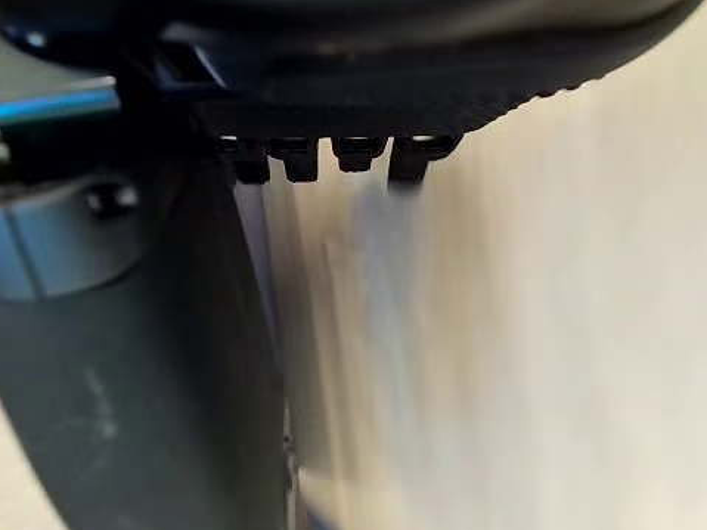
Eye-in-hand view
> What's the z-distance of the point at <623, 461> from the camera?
122 mm
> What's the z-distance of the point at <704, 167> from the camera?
101 mm
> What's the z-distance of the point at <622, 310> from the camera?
118 mm
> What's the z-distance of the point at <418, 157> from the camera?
125 mm
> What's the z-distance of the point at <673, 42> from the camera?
102 mm
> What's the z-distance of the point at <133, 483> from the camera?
61 mm
